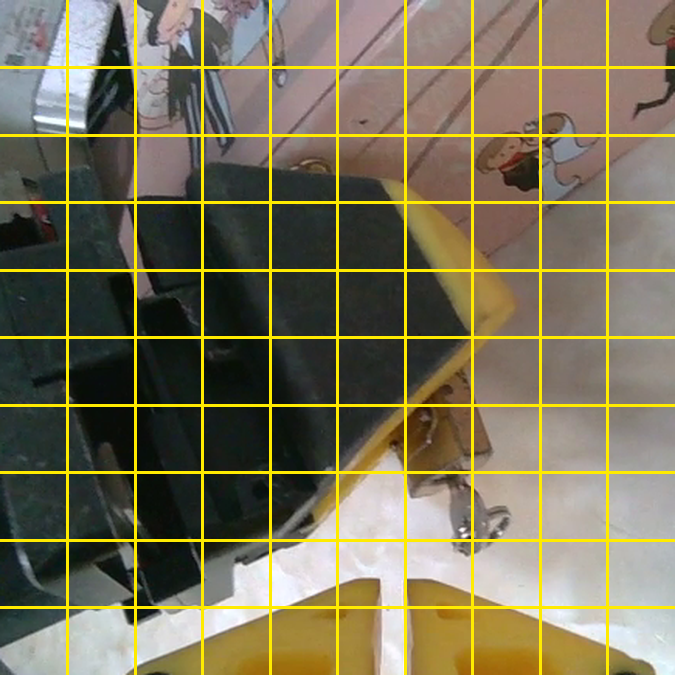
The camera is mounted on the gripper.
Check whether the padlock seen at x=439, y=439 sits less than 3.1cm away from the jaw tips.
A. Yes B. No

B

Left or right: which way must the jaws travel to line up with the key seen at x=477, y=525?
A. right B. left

A

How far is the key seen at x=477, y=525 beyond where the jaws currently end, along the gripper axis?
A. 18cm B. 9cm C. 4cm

C

